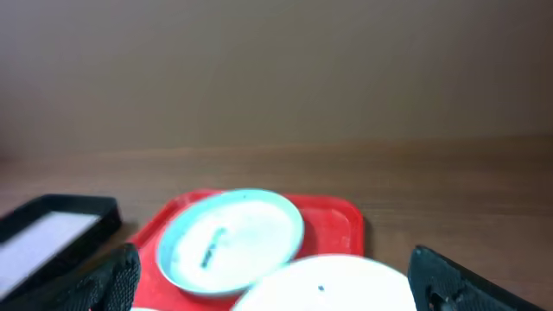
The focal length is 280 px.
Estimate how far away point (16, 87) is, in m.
0.703
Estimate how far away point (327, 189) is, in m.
0.460
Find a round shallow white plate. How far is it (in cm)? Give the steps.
Pixel: (233, 238)
Opposite edges: (167, 279), (290, 202)
Size in pixels = √((290 − 167)² + (279 − 202)²) = 145 px
True size ≈ 18.6 cm
Depth = focal length × true size ÷ size in pixels = 280 × 18.6 ÷ 145 = 35.9 cm
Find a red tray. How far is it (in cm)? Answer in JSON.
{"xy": [333, 218], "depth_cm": 39.5}
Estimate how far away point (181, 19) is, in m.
0.557
